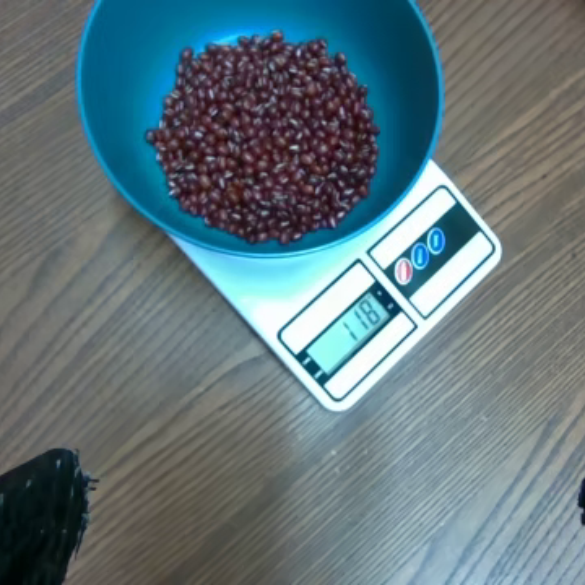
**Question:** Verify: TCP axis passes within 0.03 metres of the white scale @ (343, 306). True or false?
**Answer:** False.

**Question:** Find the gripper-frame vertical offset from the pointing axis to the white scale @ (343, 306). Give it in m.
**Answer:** 0.073 metres down.

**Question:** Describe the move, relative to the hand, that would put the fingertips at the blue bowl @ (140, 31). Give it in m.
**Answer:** 0.103 metres to the left, 0.075 metres up, 0.225 metres forward.

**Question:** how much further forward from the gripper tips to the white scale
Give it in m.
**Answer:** About 0.208 metres.

